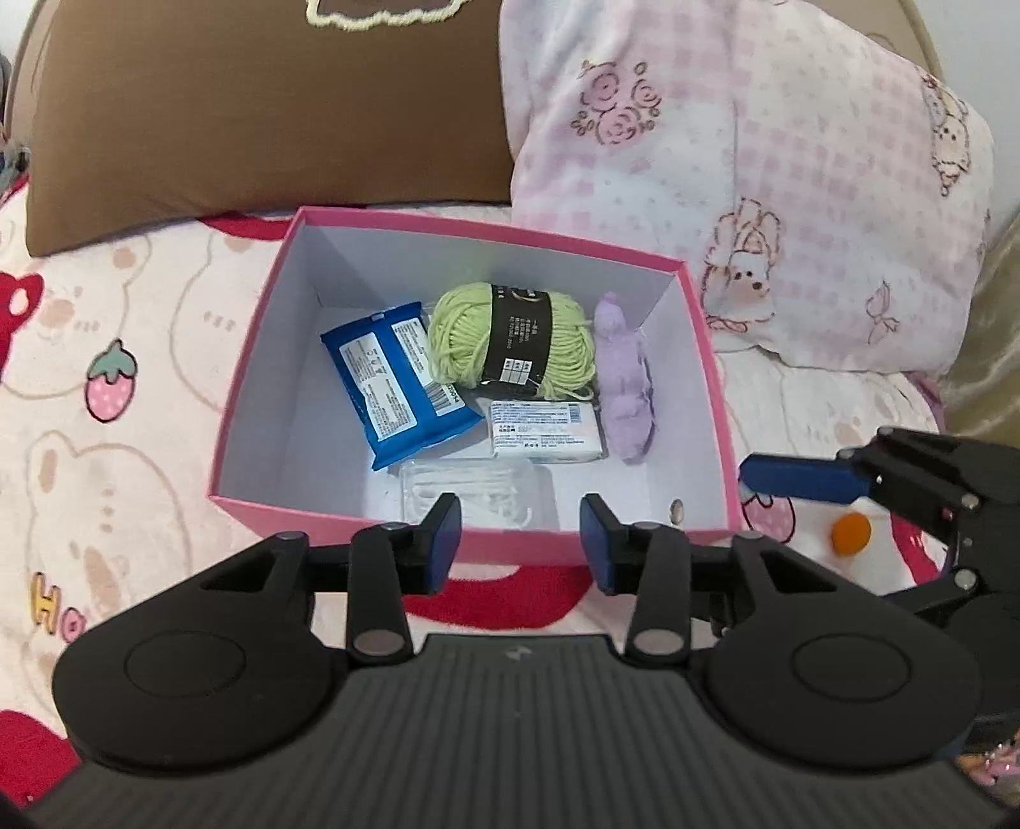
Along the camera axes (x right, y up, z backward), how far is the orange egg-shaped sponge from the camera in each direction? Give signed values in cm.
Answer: 31.0, -12.9, -34.1
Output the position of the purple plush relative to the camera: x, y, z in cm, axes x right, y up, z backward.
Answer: 7.7, 1.6, -33.3
